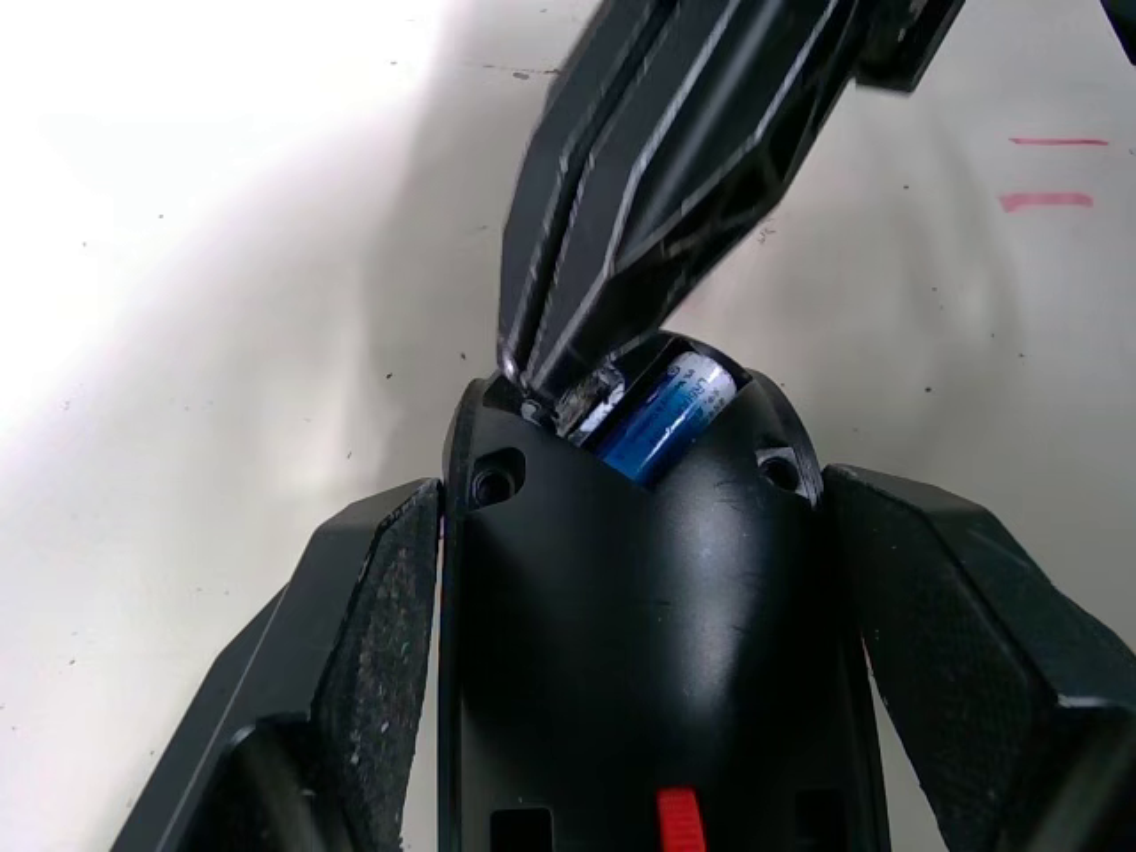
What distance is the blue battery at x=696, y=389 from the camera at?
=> The depth is 9.5 centimeters.
